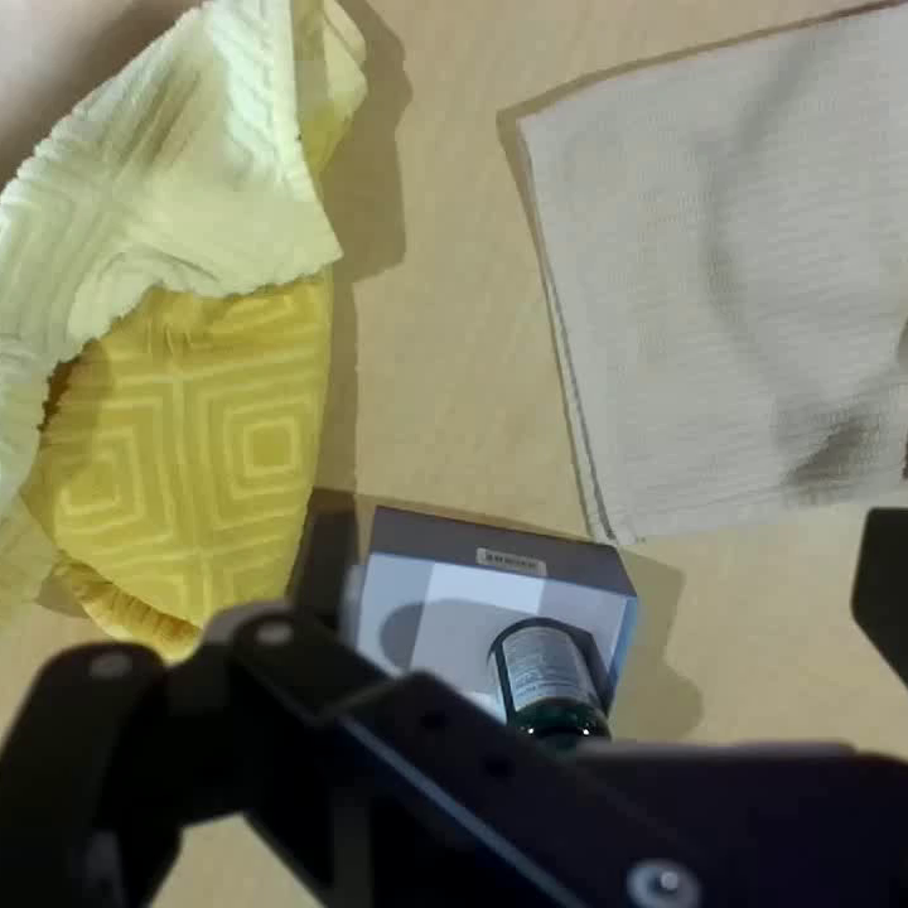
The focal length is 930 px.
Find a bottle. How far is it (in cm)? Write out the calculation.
Position in the image: (544, 676)
Edge pixels: (500, 697), (590, 672)
Size in the image = √((590 - 500)² + (697 - 672)²) = 93 px
Actual size ≈ 4.4 cm
Depth = focal length · actual size / size in the image = 930 · 4.4 / 93 = 44.0 cm
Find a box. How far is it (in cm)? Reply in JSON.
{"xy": [488, 559], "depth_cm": 42.3}
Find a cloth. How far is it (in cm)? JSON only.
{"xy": [892, 209], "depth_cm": 40.9}
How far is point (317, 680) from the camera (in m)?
0.11
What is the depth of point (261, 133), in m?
0.36
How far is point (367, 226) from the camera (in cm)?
41.4
